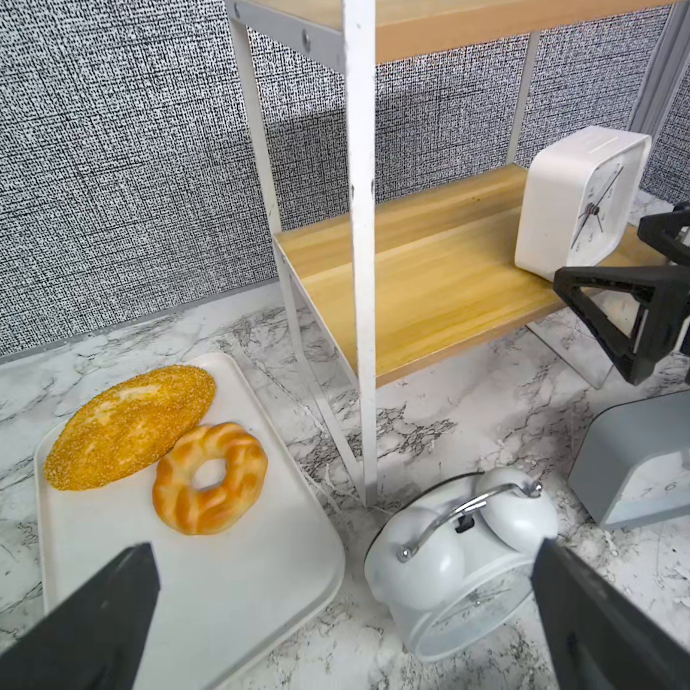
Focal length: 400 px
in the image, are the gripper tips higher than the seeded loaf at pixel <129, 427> no
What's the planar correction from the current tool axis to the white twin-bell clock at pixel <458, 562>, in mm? right by 64 mm; down by 108 mm
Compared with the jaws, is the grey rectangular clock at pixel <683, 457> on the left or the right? right
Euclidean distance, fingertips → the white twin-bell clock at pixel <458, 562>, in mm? 148 mm
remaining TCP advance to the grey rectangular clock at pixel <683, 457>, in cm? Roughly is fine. 15 cm
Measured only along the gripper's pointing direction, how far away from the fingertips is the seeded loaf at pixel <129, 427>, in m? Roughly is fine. 0.24 m
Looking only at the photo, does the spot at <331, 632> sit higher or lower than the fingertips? lower
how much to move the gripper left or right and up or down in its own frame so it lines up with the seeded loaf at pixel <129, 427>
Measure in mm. left by 195 mm; down by 153 mm
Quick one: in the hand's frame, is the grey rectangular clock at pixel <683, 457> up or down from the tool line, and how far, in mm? down by 106 mm
